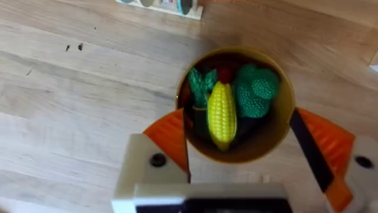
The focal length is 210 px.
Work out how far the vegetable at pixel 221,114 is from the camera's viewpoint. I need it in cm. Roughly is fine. 24 cm
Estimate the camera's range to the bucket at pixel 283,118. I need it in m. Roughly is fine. 0.26 m
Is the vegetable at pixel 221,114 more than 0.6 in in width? yes
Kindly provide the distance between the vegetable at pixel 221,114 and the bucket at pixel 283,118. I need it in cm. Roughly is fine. 8 cm
